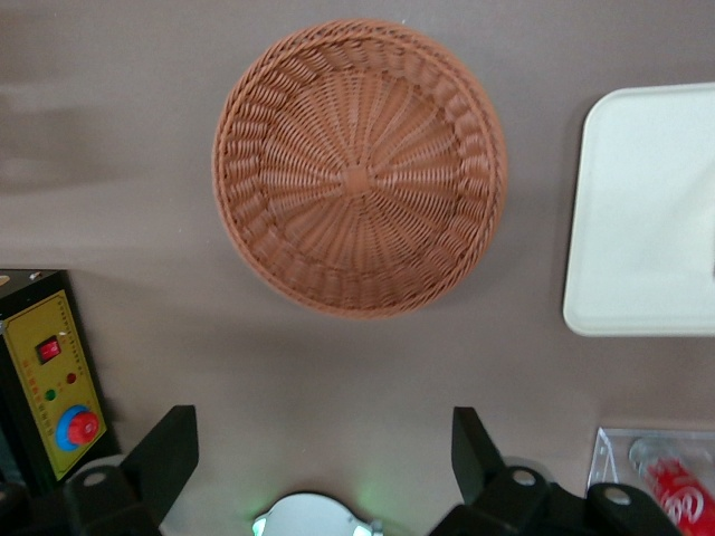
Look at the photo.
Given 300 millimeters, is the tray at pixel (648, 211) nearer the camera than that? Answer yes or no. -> No
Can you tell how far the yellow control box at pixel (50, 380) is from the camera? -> Roughly 534 millimeters
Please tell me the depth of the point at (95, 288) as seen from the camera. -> Roughly 571 millimeters
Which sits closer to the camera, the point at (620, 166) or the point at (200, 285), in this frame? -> The point at (620, 166)
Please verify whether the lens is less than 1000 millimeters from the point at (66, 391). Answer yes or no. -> Yes
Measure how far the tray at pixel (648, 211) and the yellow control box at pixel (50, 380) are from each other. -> Roughly 721 millimeters
